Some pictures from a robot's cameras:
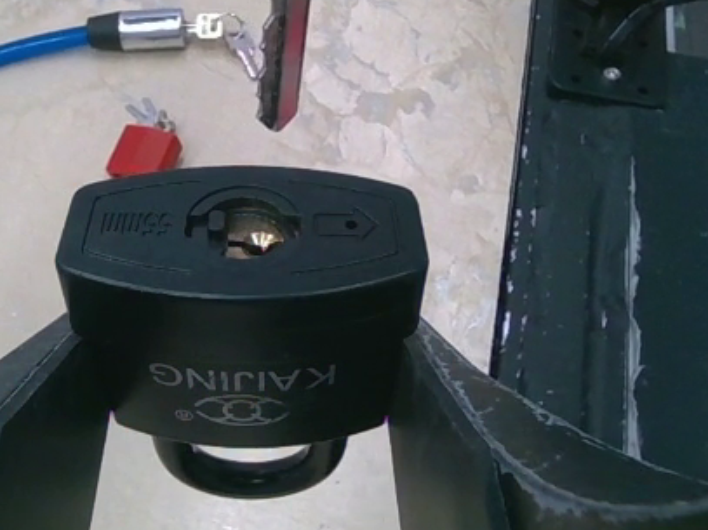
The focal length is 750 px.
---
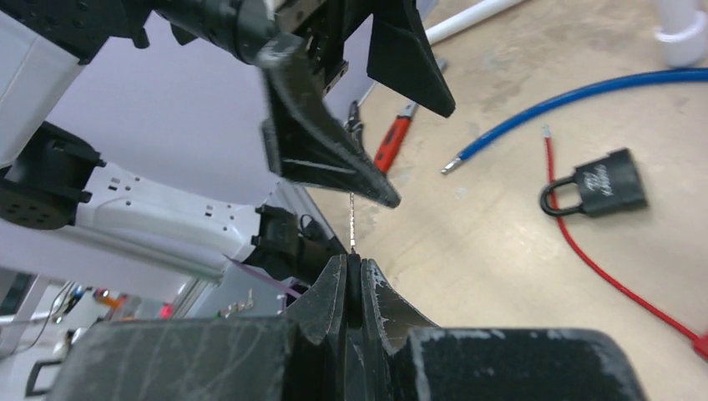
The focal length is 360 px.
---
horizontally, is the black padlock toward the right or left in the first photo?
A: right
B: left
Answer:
B: left
